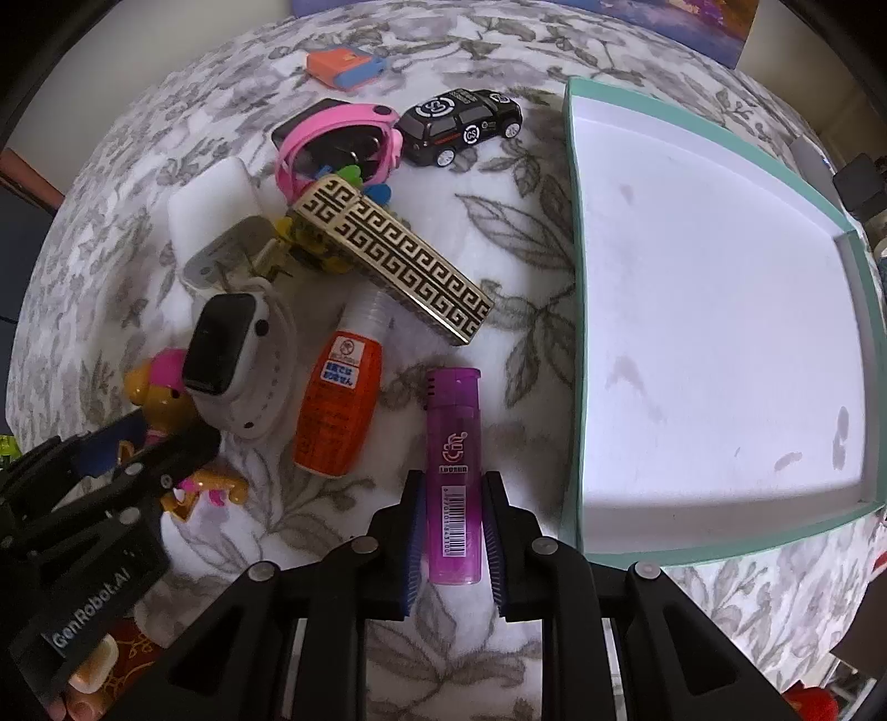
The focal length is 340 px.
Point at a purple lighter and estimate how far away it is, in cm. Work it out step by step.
Pixel: (453, 472)
Opposite edges: (426, 476), (480, 476)
Apparent size = 480 − 426 = 54 px
True size ≈ 1.8 cm
Distance from the camera = focal length × true size ÷ apparent size = 340 × 1.8 ÷ 54 = 11.3 cm
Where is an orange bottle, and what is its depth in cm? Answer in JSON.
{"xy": [338, 410], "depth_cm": 11.5}
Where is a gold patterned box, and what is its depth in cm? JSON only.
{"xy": [393, 255], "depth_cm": 10.8}
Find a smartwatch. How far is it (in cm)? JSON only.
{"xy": [233, 355], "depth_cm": 9.2}
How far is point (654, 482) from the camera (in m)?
0.12
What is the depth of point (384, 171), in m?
0.14
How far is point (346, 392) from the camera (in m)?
0.12
